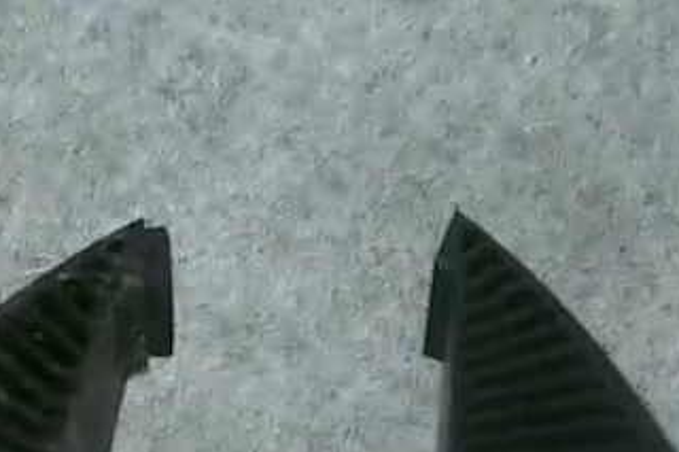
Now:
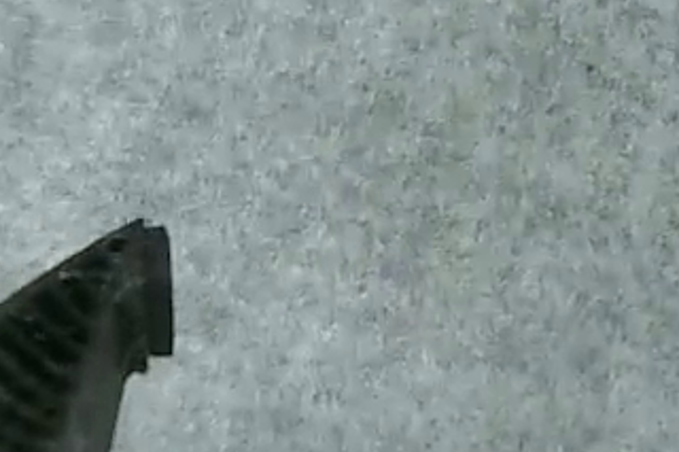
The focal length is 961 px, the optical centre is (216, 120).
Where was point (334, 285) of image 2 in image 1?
[388, 351]
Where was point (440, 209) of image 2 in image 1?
hidden
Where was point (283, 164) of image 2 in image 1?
[385, 246]
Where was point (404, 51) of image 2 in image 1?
[500, 190]
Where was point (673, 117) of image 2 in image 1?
[669, 306]
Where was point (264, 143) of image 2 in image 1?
[377, 225]
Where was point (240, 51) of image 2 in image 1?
[385, 149]
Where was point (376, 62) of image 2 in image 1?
[478, 191]
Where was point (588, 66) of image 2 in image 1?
[624, 247]
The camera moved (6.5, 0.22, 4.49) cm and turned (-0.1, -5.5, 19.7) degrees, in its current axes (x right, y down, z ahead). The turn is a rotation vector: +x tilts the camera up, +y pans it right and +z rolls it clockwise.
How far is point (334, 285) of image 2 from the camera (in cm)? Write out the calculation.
Match in image 1: (388, 351)
Lens distortion: small
Corrected for the turn = (388, 351) rotated by (0.1, 5.5, -19.7) degrees = (553, 266)
Parallax in x = 553 - 334 = 219 px
Pixels from centre = 553 - 216 = 337 px
Depth = (focal length · move right - pixels from centre · move ahead) / parallax = (961 · 6.5 - 337 · 4.49) / 219 = (6246.5 - 1513.13) / 219 = 4733.37 / 219 = 21.6 cm
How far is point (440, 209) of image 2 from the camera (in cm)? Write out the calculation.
Match in image 1: hidden, so can't triangulate
Estimated depth ≈ 22.2 cm
